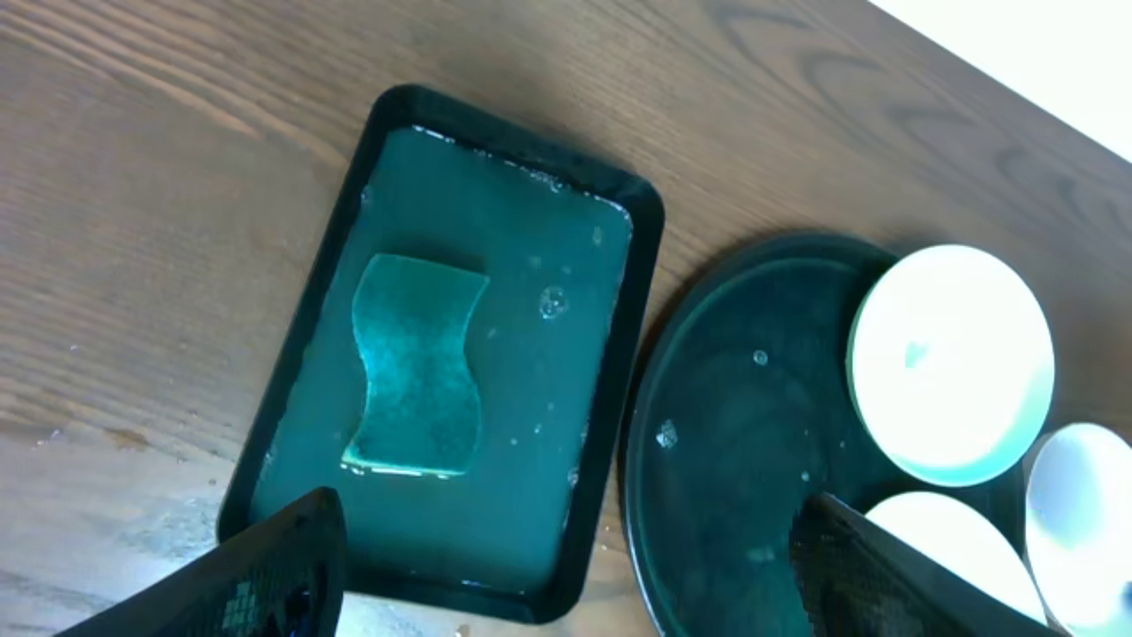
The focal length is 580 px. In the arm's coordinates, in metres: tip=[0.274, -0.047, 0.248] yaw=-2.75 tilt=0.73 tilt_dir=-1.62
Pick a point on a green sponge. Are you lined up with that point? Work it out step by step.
Green sponge: at (418, 294)
Where the gripper would land if lowered straight down: (415, 459)
Gap right in the image ≈ -0.003 m
Gap up in the image ≈ 0.089 m
Image right, in the arm's axes = (cos(yaw), sin(yaw)) = (cos(-2.75), sin(-2.75)) = (-0.924, -0.382)
Image up, in the arm's axes = (-sin(yaw), cos(yaw)) = (0.382, -0.924)
Move = gap right · image right + gap up · image up = -0.003 · (-0.924, -0.382) + 0.089 · (0.382, -0.924) = (0.037, -0.081) m
Goal = tip + move = (0.274, -0.047) + (0.037, -0.081) = (0.311, -0.128) m
Distance to move = √(0.037² + (-0.081)²) = 0.089 m
Lined up (within 0.02 m)? 0.089 ≥ 0.02, so no
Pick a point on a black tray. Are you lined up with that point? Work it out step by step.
Black tray: at (411, 107)
Where the gripper would land if lowered straight down: (415, 459)
Gap right in the image ≈ -0.014 m
Gap up in the image ≈ 0.205 m
Image right, in the arm's axes = (cos(yaw), sin(yaw)) = (cos(-2.75), sin(-2.75)) = (-0.924, -0.382)
Image up, in the arm's axes = (-sin(yaw), cos(yaw)) = (0.382, -0.924)
Move = gap right · image right + gap up · image up = -0.014 · (-0.924, -0.382) + 0.205 · (0.382, -0.924) = (0.091, -0.184) m
Goal = tip + move = (0.274, -0.047) + (0.091, -0.184) = (0.365, -0.231) m
Distance to move = √(0.091² + (-0.184)²) = 0.205 m
Lined up (within 0.02 m)? 0.205 ≥ 0.02, so no
